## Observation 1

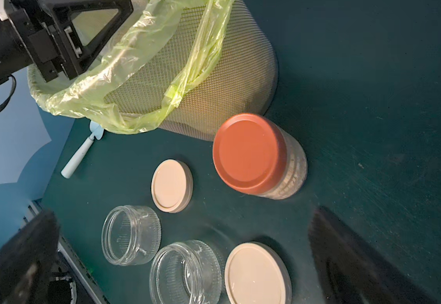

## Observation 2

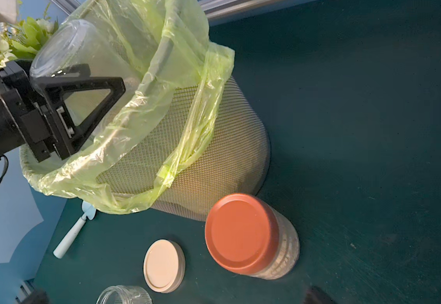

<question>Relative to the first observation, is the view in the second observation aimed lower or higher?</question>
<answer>higher</answer>
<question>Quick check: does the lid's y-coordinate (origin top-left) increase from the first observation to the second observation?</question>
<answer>yes</answer>
